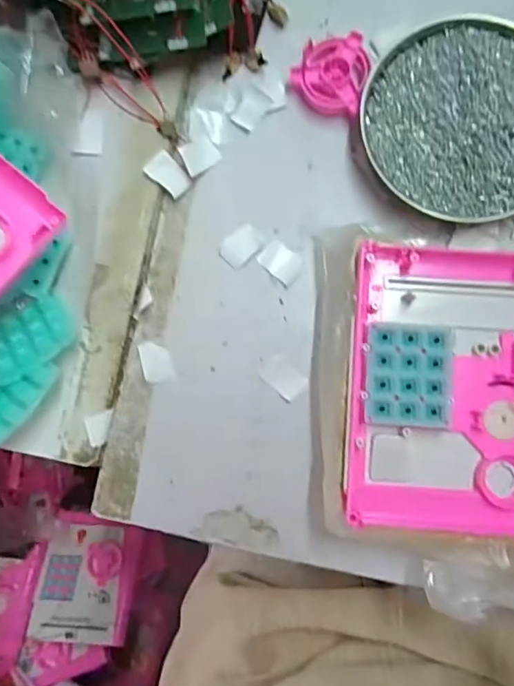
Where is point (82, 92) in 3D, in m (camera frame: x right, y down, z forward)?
(-0.120, -0.173, 0.360)

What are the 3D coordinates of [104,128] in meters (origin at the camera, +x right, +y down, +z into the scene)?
(-0.105, -0.148, 0.360)

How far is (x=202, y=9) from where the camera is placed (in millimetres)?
330

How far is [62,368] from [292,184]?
19.9 centimetres

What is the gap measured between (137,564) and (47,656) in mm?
169

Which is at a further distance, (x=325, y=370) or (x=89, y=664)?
(x=89, y=664)

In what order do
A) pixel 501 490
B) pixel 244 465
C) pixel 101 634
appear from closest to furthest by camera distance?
1. pixel 501 490
2. pixel 244 465
3. pixel 101 634

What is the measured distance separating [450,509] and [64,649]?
62.9 cm

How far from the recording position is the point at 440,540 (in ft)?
0.953

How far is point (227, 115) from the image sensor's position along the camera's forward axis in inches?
14.19

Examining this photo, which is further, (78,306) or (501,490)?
(78,306)

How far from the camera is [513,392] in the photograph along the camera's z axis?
30.2cm

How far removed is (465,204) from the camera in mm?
336

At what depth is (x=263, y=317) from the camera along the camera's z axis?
348 mm

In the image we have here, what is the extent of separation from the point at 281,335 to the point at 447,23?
235 millimetres

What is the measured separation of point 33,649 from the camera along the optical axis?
701mm

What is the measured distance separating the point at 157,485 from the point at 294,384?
11.3 centimetres

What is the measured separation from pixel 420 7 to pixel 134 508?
399mm

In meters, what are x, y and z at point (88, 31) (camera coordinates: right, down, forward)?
(-0.108, -0.201, 0.337)

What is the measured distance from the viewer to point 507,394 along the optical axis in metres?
0.303

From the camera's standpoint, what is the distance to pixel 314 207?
0.354m

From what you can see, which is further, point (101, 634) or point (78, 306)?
point (101, 634)

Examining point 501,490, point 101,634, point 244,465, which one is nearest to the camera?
point 501,490
